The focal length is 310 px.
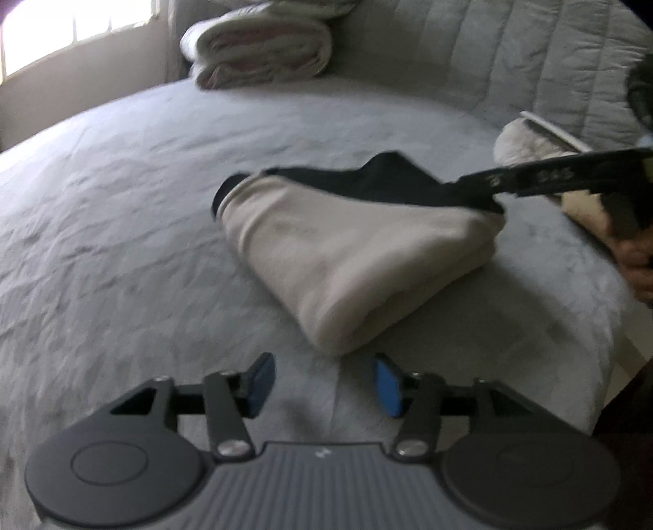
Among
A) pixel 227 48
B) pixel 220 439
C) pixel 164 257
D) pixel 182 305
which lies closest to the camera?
pixel 220 439

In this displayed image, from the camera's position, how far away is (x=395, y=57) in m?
0.776

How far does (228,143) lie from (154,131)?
9.24 inches

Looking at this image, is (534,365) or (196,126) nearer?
(534,365)

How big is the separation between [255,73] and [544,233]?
986 mm

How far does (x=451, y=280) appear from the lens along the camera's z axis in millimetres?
217

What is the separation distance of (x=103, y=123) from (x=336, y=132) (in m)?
0.731

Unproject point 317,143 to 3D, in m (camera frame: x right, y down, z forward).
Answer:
(-0.007, -0.221, 0.435)

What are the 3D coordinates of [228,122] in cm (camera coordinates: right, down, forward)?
(-18.4, -32.5, 51.8)

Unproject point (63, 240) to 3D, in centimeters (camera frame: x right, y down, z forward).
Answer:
(-29.5, -5.3, 25.2)

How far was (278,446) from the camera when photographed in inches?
2.42

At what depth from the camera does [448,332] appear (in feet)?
0.645

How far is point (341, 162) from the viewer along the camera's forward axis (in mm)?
388

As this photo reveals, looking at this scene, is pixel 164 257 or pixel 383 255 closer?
pixel 383 255

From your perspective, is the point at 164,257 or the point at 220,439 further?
the point at 164,257

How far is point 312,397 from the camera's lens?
163mm

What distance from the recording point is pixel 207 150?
412 millimetres

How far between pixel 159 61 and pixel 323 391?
2.549 m

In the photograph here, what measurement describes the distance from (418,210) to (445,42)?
83.2cm

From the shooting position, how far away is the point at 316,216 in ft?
0.682

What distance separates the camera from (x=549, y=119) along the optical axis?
495 millimetres

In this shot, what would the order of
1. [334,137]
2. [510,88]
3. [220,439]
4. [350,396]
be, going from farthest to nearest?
[510,88]
[334,137]
[350,396]
[220,439]

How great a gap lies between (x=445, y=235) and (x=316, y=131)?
1.245 ft
